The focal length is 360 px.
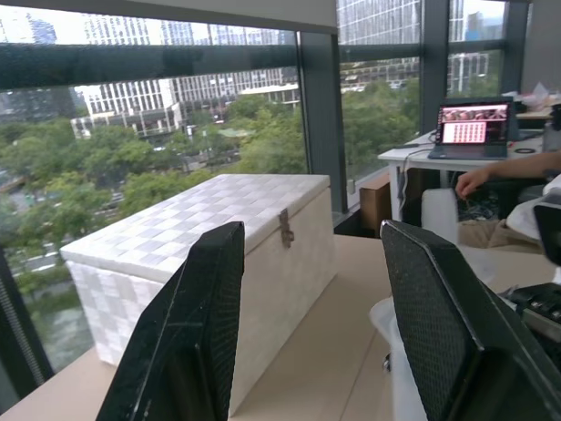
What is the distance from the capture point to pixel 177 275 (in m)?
0.07

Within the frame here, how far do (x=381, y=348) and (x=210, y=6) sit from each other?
0.73 meters

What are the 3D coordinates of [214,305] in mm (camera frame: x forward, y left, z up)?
(66, 12, -18)

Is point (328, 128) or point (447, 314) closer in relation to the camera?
point (447, 314)

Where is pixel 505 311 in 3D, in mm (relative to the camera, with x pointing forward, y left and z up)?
(62, -39, -18)

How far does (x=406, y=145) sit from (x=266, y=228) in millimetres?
1031

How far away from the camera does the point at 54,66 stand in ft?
2.07

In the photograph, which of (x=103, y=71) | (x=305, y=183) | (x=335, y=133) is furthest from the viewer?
(x=335, y=133)

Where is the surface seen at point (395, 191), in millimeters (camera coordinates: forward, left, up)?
(1195, -379, 60)

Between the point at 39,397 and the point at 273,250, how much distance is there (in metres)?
0.33

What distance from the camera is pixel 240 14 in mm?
821

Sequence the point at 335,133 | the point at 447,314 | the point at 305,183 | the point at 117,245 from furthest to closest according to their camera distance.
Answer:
the point at 335,133, the point at 305,183, the point at 117,245, the point at 447,314

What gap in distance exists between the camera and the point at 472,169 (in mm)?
1067

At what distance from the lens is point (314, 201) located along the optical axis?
0.51m

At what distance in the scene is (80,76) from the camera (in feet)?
2.23

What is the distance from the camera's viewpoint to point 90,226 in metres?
0.72

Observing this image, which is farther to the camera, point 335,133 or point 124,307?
point 335,133

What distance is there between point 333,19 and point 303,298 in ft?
2.89

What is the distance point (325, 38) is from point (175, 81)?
47.6cm

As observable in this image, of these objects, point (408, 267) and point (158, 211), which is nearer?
point (408, 267)

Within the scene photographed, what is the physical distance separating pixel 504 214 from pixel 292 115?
680mm

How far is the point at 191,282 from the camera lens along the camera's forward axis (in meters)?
0.07

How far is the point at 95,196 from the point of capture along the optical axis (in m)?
0.73
